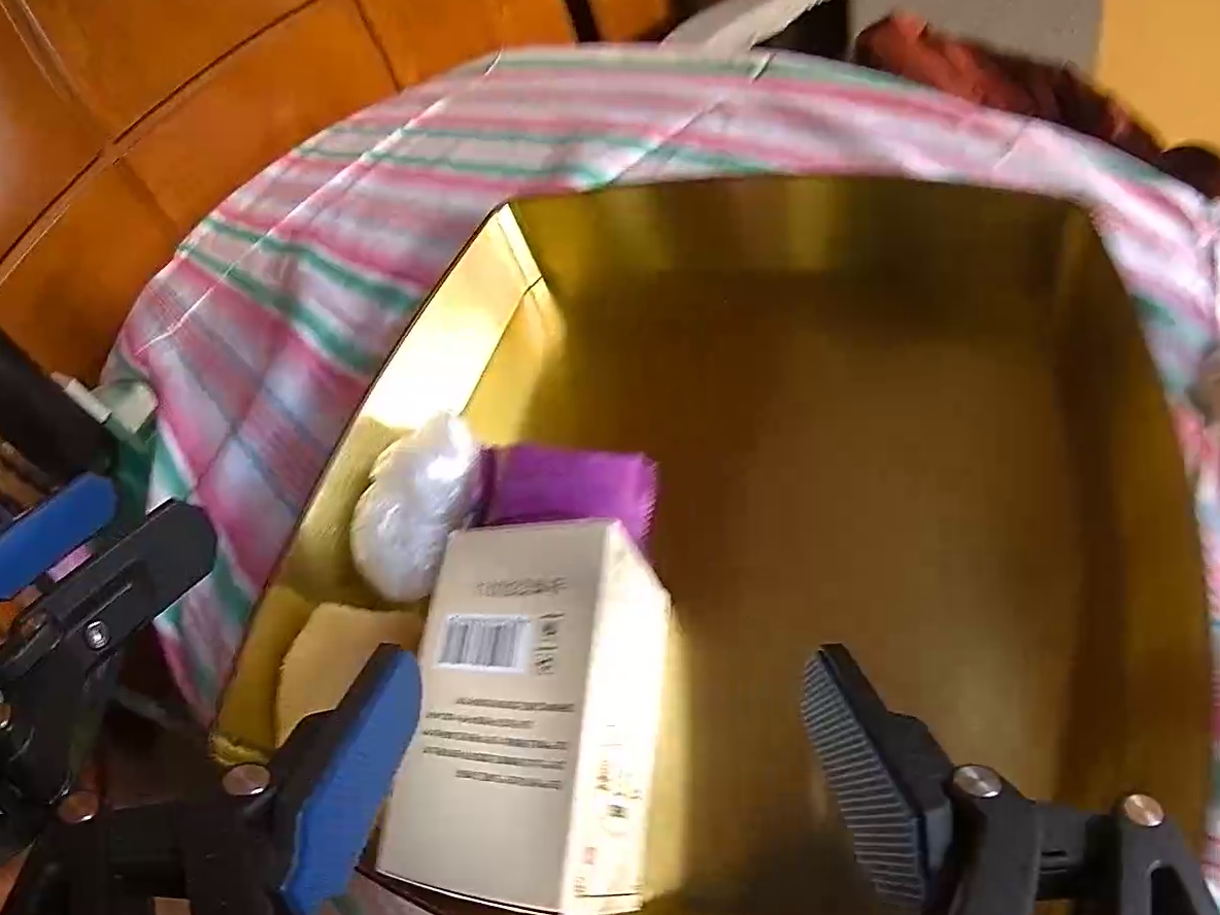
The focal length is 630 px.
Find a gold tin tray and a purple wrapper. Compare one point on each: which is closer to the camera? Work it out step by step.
Gold tin tray: at (1129, 399), depth ≈ 15.2 cm
Purple wrapper: at (573, 481), depth ≈ 20.8 cm
Compare the depths: 15.2 < 20.8
Closer to the camera: gold tin tray
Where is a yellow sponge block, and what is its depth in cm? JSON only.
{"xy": [326, 646], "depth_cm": 18.5}
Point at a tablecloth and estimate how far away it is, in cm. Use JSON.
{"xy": [460, 131], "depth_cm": 49.6}
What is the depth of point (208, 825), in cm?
6.1
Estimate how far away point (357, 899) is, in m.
0.173
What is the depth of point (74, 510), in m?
0.147
